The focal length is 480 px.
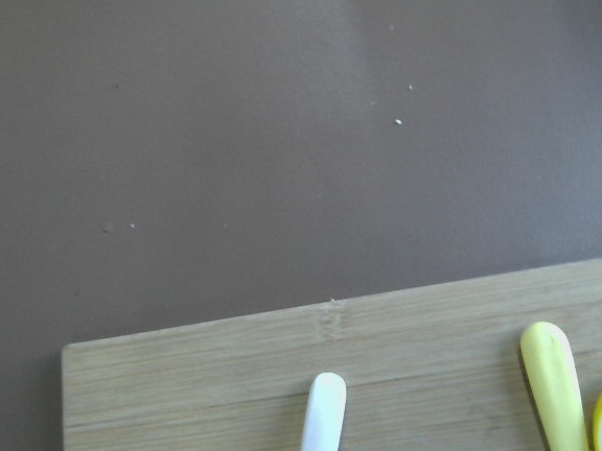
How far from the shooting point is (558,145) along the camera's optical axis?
0.27m

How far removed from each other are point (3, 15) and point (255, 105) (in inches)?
7.72

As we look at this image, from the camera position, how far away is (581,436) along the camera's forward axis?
0.701 feet

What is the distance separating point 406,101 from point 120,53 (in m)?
0.19

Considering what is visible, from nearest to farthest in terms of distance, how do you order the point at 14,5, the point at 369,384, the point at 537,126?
1. the point at 369,384
2. the point at 537,126
3. the point at 14,5

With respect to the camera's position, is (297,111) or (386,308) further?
(297,111)

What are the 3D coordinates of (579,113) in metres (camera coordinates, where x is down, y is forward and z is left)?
(-0.064, 0.274, -0.158)

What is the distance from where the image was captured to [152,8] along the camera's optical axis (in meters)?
0.32

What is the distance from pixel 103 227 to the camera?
0.29m

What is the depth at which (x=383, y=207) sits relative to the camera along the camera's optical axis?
0.27 metres

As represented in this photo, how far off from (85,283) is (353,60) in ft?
0.68

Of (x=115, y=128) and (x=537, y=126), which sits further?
(x=115, y=128)

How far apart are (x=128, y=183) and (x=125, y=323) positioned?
0.08m

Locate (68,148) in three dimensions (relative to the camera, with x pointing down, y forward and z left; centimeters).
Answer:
(-4.8, 30.1, 14.6)

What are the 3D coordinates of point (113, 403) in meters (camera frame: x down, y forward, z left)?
(0.090, 0.245, 0.095)

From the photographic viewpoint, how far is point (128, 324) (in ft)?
0.89

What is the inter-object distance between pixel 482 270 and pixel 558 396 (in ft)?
0.23

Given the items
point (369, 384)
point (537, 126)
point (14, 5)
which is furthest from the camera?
point (14, 5)

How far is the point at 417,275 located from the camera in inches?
10.30

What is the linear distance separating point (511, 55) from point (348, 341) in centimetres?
19.4

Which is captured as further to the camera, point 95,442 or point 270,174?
point 270,174

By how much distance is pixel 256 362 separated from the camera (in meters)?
0.24

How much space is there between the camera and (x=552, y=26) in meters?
0.29
